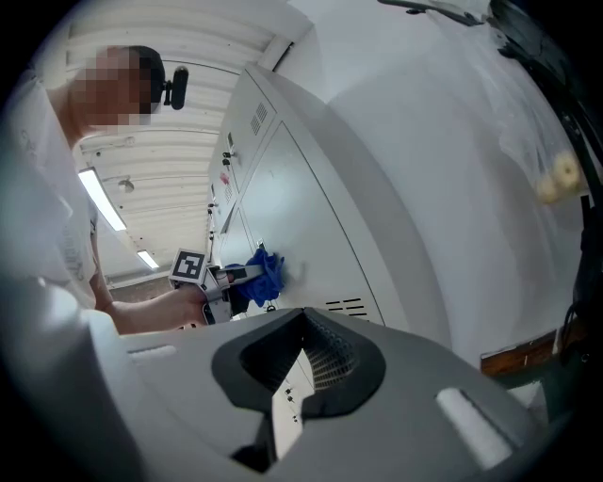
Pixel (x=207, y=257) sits 243 millimetres from the camera.
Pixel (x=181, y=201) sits 1914 millimetres from the camera.
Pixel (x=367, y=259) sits 150 millimetres from the camera.
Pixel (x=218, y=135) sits 1303 millimetres from the camera.
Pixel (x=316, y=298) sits 224 millimetres from the camera.
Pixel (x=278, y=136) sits 225 millimetres from the camera.
